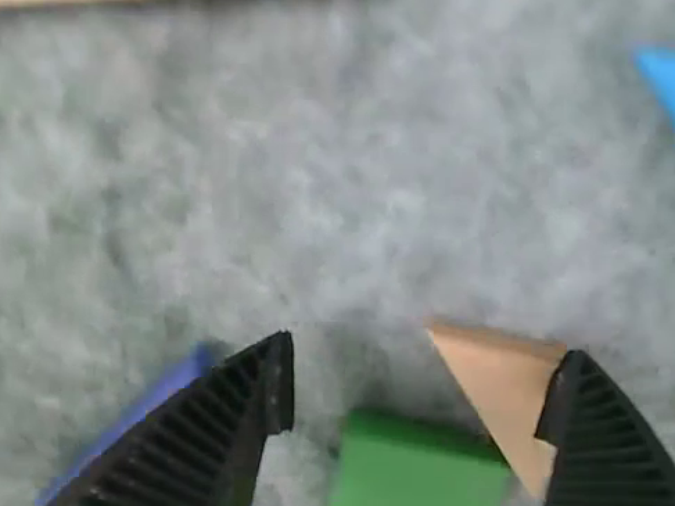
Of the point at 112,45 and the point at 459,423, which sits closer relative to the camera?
the point at 112,45

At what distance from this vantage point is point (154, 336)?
14.3cm

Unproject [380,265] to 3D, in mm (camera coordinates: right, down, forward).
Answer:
(9, 3, 132)

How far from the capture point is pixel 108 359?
14.7 centimetres

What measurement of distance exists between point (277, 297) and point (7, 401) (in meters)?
0.08

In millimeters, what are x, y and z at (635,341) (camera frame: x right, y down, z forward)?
(63, 19, 137)

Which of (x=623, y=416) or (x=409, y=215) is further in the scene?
(x=409, y=215)

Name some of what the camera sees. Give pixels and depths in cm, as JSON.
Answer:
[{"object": "green square", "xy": [413, 491], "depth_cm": 14.5}]

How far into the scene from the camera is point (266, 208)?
12.7 cm

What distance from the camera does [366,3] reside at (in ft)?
0.35

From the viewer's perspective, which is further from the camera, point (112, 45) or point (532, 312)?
point (532, 312)

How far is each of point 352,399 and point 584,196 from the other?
0.07m

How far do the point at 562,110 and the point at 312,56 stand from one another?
46 millimetres

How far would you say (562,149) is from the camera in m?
0.12

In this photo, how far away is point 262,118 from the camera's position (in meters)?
0.12

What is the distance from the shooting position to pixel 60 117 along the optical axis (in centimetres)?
11.9

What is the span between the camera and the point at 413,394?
0.15 metres

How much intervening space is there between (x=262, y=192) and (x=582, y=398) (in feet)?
0.23
